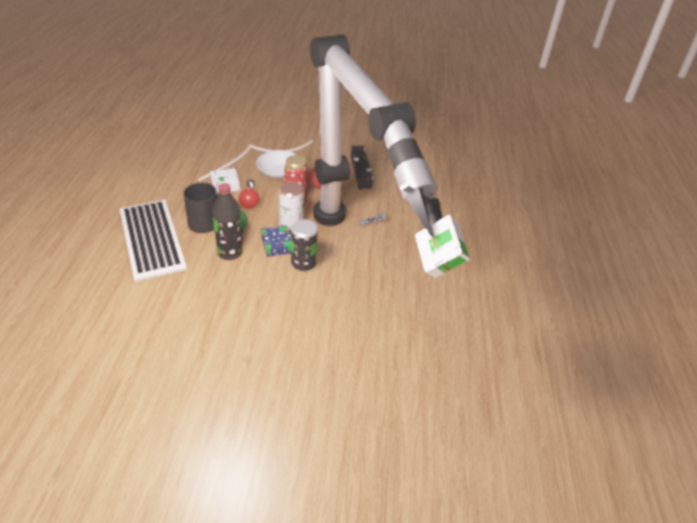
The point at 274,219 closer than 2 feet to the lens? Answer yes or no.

no

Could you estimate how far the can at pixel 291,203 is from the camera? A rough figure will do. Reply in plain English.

The can at pixel 291,203 sits about 5 feet away.

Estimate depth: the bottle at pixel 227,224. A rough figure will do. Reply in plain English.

5 feet or so.

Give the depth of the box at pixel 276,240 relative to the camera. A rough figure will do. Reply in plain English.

5 feet from the camera.

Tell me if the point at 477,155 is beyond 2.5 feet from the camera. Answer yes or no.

yes

